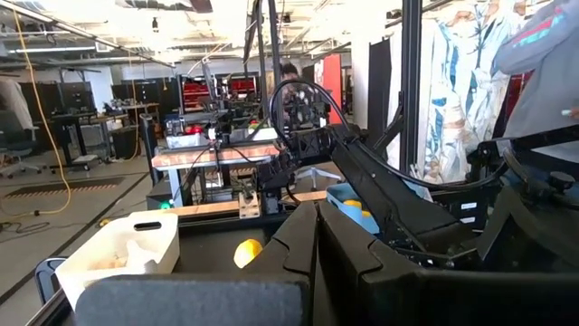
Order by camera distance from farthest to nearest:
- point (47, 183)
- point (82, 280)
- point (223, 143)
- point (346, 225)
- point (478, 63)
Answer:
point (47, 183) > point (478, 63) > point (223, 143) > point (82, 280) > point (346, 225)

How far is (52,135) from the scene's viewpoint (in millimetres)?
4880

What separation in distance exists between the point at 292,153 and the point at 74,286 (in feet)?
1.240

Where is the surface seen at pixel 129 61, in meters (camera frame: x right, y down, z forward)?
(-2.779, -1.792, 4.996)

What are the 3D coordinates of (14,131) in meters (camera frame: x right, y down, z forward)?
(-4.223, -0.512, 4.413)

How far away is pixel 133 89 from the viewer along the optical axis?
5.055 meters

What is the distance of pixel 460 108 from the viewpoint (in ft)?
9.251

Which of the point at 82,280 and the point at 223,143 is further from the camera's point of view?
the point at 223,143

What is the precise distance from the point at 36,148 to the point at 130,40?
2.378 meters

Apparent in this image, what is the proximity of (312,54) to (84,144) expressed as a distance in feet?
14.298

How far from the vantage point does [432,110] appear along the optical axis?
126.14 inches

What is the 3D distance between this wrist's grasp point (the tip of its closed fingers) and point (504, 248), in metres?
0.153

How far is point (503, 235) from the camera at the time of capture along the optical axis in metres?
0.188

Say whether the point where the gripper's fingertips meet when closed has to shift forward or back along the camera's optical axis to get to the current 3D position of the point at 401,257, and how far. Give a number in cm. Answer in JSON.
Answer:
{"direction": "back", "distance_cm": 4.4}

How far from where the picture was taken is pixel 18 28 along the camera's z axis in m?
4.443

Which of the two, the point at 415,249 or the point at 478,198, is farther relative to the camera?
the point at 478,198

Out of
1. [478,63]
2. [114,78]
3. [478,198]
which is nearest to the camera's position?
[478,198]

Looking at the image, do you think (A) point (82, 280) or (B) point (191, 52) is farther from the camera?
(B) point (191, 52)

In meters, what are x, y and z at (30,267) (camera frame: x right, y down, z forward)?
(-2.019, 0.790, 2.242)

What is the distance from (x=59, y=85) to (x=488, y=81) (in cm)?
603.8

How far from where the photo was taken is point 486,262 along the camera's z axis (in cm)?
20.0

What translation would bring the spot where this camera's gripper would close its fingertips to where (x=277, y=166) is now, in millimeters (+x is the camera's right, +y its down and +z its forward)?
(-40, -18, 504)

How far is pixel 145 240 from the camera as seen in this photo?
608mm

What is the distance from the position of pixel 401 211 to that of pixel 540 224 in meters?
0.123

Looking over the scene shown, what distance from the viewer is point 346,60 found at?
4995mm

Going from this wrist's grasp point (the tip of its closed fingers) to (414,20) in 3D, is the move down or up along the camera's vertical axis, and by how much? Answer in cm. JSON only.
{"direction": "up", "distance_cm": 35.6}

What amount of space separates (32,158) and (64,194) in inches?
63.59
